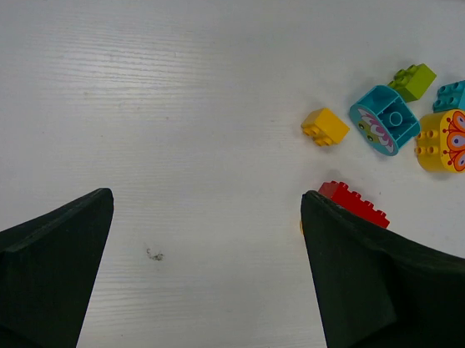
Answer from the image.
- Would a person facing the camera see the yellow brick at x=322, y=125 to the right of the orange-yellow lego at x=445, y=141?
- yes
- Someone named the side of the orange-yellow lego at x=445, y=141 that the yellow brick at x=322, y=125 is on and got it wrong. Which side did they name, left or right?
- right
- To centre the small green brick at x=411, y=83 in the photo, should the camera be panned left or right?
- right
